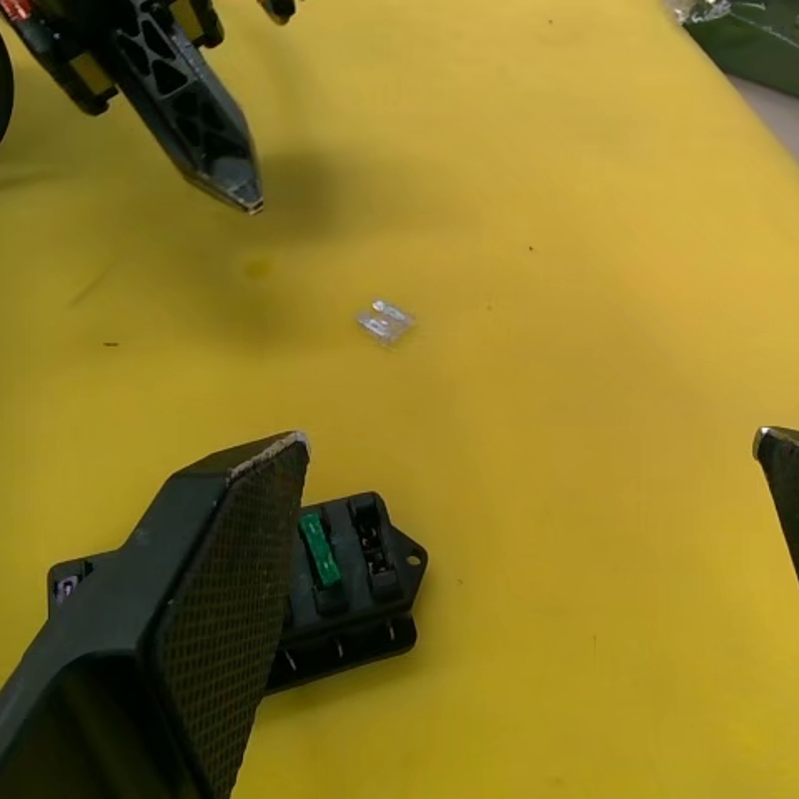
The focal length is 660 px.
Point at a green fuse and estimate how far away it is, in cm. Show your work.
Pixel: (312, 528)
Opposite edges: (306, 514), (332, 585)
Size in pixels = √((332 − 306)² + (585 − 514)²) = 76 px
True size ≈ 2.0 cm
Depth = focal length × true size ÷ size in pixels = 660 × 2.0 ÷ 76 = 17.4 cm
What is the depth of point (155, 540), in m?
0.066
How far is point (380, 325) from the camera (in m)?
0.255
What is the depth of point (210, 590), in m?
0.067
